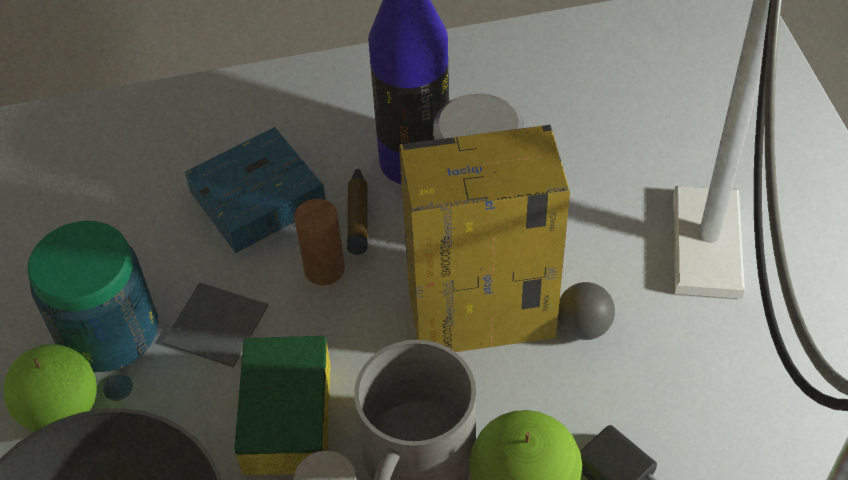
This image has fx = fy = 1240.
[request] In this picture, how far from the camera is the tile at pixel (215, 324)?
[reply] 946mm.
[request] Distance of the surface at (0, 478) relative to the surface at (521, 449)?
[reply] 341mm.
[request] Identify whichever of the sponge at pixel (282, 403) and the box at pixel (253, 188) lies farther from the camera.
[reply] The box.
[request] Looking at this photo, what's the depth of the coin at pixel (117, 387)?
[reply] 915mm.
